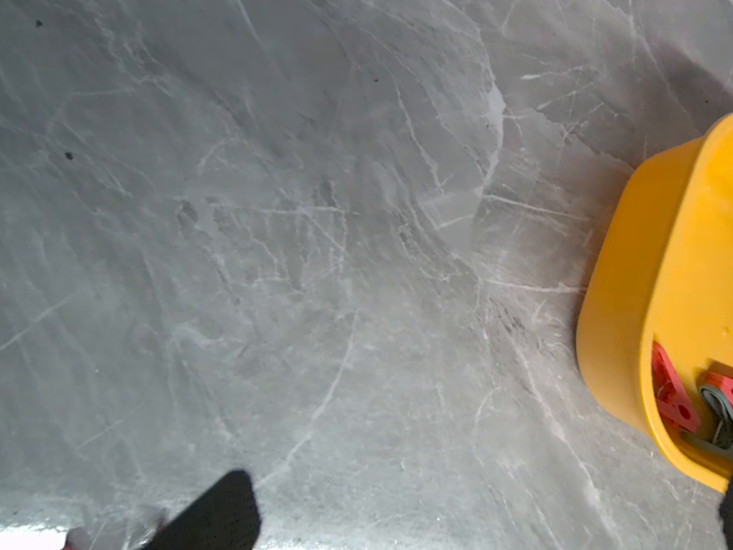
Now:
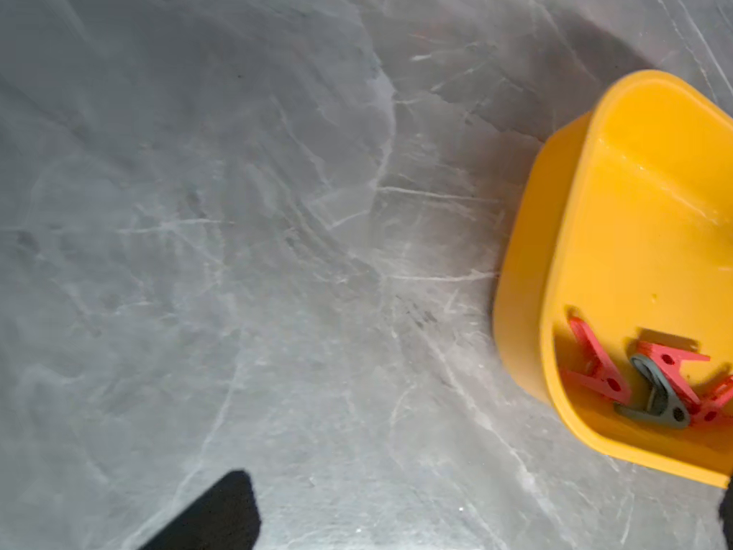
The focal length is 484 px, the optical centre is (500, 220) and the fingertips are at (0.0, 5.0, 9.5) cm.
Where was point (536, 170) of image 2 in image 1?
[628, 194]
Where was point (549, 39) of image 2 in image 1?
[647, 69]
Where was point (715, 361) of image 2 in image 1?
out of view
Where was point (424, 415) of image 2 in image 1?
[505, 417]
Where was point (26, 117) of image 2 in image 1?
[200, 100]
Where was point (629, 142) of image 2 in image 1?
[721, 177]
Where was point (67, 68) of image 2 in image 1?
[236, 59]
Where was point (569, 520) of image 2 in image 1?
[628, 542]
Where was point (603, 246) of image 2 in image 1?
[681, 274]
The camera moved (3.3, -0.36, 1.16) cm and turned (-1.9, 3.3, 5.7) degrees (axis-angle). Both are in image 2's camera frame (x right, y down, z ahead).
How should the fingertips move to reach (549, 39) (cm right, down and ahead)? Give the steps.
In image 1: (647, 69)
Lens distortion: small
With the camera's turn undone = (647, 69) rotated by (1.9, -3.3, -5.7) degrees = (602, 41)
Parallax in x = 602 − 549 = 53 px
Pixels from centre = 602 − 500 = 102 px
Depth = (focal length × move right − pixels from centre × move ahead) / parallax = (484 × 3.3 − 102 × 1.16) / 53 = (1597.2 − 118.32) / 53 = 1478.88 / 53 = 27.9 cm
Right of the camera ≈ 2.8 cm
Down from the camera ≈ -9.8 cm
From the fingertips = (right, down, depth) − fingertips = (2.8, -9.8, 27.9) − (0.0, 5.0, 9.5) = (2.8, -14.8, 18.4) cm
Would closing now pinch that exact spot? no
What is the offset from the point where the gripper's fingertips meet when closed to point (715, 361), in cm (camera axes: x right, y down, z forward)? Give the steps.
In image 1: out of view, so can't triangulate
Estimated depth ≈ 31.9 cm
Right of the camera ≈ 14.2 cm
Down from the camera ≈ 8.7 cm
From the fingertips = (right, down, depth) − fingertips = (14.2, 8.7, 31.9) − (0.0, 5.0, 9.5) = (14.2, 3.7, 22.4) cm
Would closing now pinch that exact spot? no
